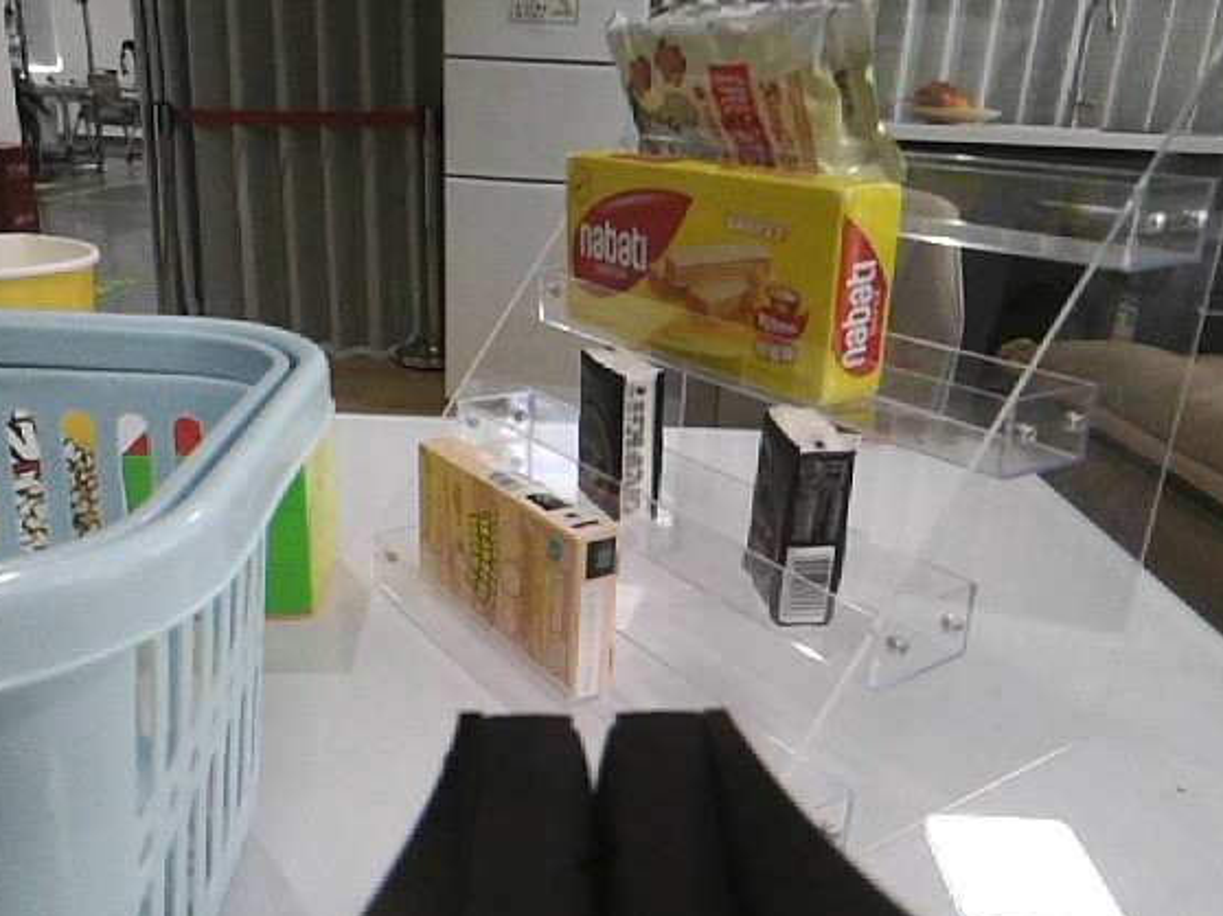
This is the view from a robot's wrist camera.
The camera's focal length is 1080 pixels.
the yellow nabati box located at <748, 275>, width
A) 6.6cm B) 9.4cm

B)

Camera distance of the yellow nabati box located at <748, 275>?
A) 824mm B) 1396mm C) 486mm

C)

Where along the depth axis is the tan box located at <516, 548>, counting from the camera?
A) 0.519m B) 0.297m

A)

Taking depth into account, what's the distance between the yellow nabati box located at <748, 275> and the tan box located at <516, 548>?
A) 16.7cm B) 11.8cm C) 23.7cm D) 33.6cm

A)

